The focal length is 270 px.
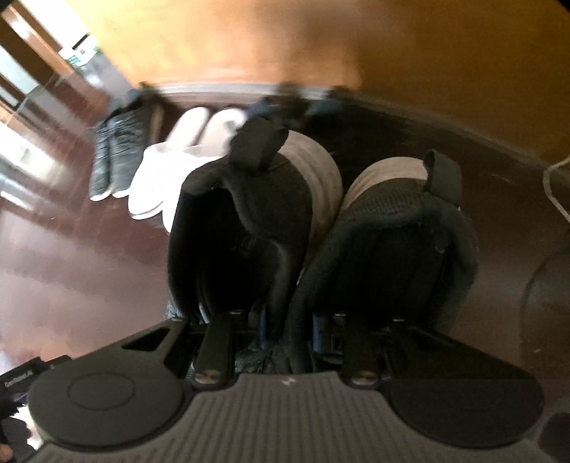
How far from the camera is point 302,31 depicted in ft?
0.76

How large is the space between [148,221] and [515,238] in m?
0.56

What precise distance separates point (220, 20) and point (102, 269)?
0.45 m

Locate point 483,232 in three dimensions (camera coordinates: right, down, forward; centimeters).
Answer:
(25.3, -1.2, 27.5)

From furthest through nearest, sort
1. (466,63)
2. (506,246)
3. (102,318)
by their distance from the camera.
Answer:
1. (102,318)
2. (506,246)
3. (466,63)

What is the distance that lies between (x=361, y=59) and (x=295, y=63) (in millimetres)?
87

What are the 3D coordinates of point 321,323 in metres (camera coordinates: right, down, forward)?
(0.012, 0.030, 0.093)

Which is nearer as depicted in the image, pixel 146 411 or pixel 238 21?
pixel 146 411

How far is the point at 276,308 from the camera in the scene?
0.10 m

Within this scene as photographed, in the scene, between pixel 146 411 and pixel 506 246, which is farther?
pixel 506 246

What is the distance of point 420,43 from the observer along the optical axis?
0.626ft

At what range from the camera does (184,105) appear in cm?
45.2

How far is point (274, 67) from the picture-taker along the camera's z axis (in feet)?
0.99

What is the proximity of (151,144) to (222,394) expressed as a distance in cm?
51.7

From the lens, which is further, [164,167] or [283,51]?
[164,167]

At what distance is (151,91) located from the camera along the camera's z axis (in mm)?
432

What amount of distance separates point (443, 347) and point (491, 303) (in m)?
0.28

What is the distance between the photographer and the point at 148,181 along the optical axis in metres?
0.40

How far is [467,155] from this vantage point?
29.4cm

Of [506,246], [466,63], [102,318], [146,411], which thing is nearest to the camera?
[146,411]

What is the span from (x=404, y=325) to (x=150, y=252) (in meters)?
0.40

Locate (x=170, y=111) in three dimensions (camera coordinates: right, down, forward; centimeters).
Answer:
(-24.8, -27.3, 46.8)

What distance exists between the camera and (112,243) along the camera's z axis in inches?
16.03
